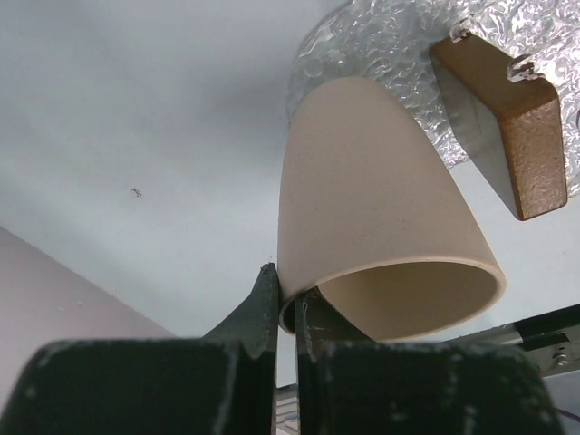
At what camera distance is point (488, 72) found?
0.435 feet

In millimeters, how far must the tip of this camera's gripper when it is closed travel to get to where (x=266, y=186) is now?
95

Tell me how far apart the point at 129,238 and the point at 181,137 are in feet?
0.33

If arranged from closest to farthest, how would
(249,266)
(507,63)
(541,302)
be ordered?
(507,63), (249,266), (541,302)

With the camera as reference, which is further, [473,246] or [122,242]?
[122,242]

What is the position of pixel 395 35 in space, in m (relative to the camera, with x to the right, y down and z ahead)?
(0.051, -0.091, 0.173)

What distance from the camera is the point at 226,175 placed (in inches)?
8.92

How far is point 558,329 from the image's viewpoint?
387 mm

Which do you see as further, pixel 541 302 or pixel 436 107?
pixel 541 302

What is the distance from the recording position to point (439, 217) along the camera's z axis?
105 mm

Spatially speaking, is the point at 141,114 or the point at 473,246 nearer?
the point at 473,246

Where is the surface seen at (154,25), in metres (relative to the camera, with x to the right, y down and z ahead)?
(-0.065, -0.092, 0.166)

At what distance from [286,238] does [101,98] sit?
141 millimetres

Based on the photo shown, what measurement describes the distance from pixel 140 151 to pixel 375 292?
0.16 m

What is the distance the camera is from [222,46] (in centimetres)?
17.4

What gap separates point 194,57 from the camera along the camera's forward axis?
0.18 metres

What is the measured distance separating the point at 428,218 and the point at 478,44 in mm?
97

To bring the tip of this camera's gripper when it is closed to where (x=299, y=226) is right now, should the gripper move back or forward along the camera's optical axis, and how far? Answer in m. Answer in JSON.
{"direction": "back", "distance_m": 0.032}

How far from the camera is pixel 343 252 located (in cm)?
10.2

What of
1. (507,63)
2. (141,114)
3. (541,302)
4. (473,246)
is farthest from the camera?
(541,302)

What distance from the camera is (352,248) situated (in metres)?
0.10

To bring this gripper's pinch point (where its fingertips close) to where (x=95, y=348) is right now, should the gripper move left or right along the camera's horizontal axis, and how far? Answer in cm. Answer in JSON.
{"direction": "left", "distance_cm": 1.7}

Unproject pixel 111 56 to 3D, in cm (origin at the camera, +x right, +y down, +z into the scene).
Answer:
(-9.0, -8.1, 17.4)

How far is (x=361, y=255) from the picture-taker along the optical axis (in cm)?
9.9

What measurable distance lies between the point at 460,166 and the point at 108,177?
0.743ft

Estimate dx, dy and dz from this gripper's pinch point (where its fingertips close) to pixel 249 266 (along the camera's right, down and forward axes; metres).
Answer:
(-0.034, 0.020, 0.140)

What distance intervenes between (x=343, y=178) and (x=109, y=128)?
0.15 m
